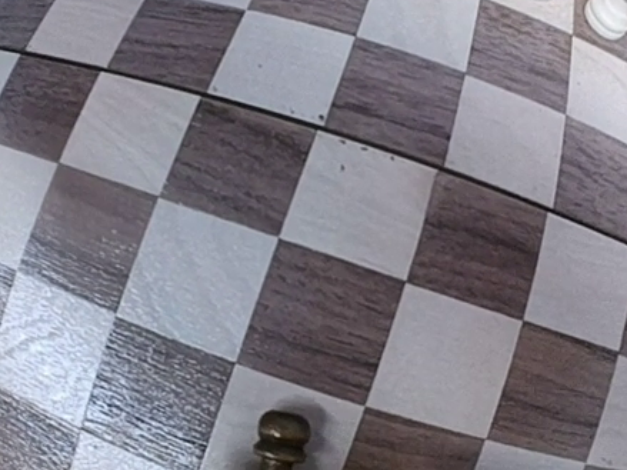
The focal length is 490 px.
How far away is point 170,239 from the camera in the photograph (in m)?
0.110

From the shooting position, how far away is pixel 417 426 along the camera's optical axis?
102 mm

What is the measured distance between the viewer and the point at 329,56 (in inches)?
4.71

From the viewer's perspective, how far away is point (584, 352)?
0.106 m

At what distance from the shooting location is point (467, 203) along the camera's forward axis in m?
0.112

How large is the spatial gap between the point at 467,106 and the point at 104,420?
11.8 cm

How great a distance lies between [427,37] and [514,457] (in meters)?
0.110

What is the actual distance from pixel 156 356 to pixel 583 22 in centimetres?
15.4

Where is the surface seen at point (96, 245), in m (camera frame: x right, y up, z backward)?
(-0.052, -0.002, -0.109)

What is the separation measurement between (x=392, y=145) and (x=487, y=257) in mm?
35

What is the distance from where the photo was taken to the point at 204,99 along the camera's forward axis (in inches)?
4.58

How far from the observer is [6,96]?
0.381 feet

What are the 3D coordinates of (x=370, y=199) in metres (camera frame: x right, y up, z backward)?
(0.013, 0.008, -0.112)

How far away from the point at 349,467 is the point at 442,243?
5.6 centimetres

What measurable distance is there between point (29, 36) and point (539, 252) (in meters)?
0.155

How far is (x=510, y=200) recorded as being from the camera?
0.113 m

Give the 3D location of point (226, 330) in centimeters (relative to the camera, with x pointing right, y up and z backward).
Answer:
(-1.9, -2.1, -10.6)

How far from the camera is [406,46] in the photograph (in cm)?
12.1
